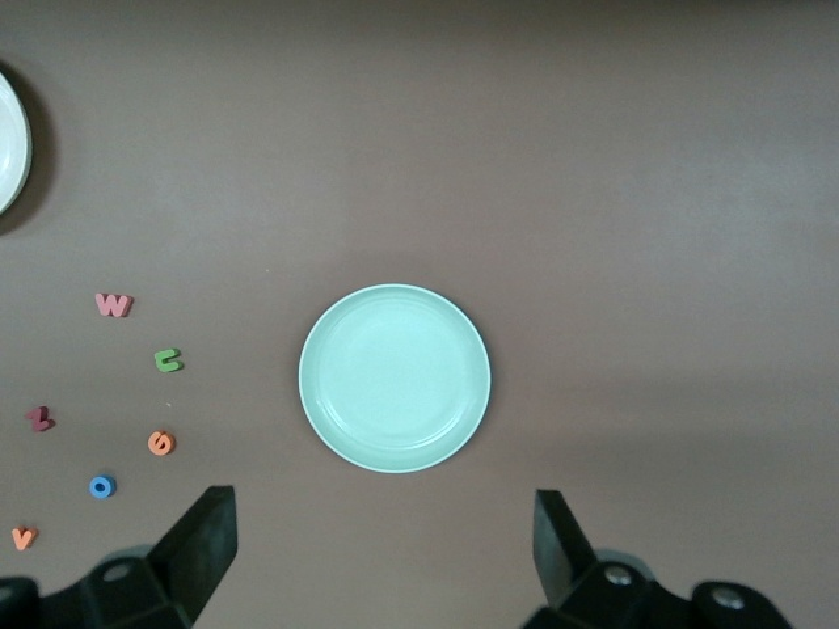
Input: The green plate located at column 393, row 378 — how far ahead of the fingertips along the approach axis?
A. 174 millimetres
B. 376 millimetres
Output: B
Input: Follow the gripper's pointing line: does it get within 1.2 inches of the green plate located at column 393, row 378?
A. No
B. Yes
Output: A
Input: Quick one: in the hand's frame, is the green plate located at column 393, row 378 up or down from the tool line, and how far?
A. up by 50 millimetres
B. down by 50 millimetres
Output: B
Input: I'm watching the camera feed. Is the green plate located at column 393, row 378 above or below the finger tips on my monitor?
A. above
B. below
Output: A
